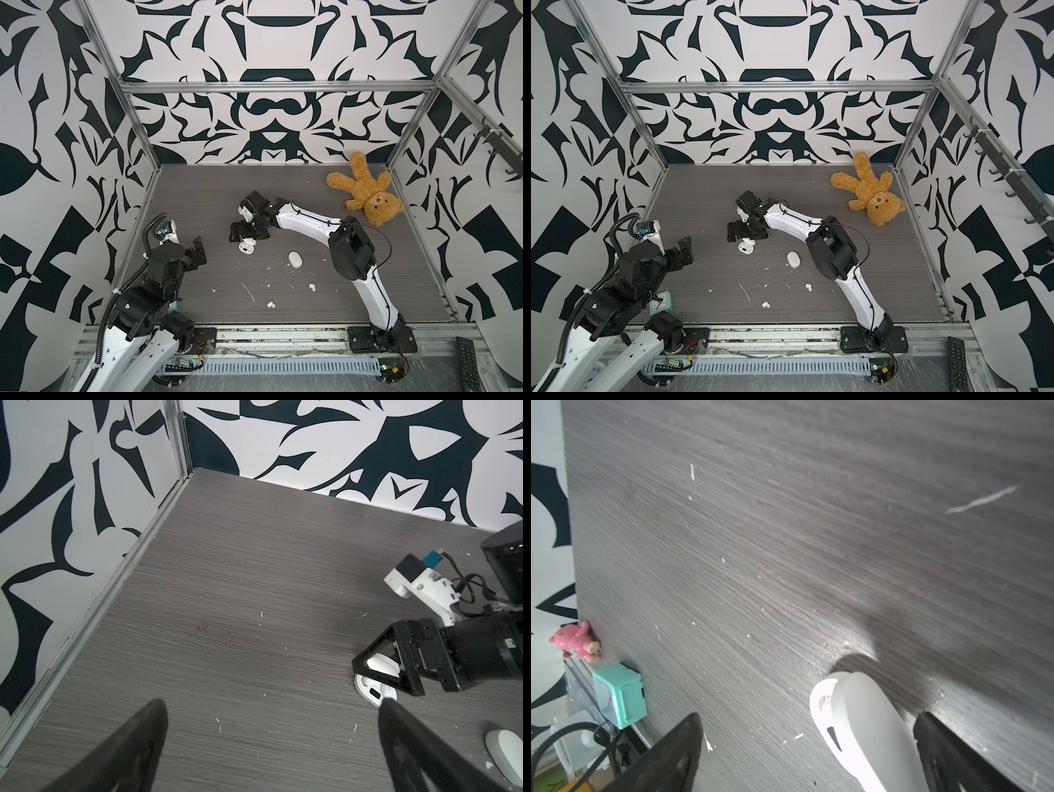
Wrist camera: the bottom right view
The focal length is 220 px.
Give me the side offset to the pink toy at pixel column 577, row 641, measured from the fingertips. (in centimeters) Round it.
left: 34
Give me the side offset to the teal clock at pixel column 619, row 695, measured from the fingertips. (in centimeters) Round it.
left: 23
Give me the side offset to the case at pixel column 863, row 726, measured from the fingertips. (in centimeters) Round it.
right: 2
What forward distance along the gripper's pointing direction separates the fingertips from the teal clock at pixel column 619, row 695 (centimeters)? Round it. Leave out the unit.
13
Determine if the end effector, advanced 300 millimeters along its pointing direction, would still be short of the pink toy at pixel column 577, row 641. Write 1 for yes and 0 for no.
0
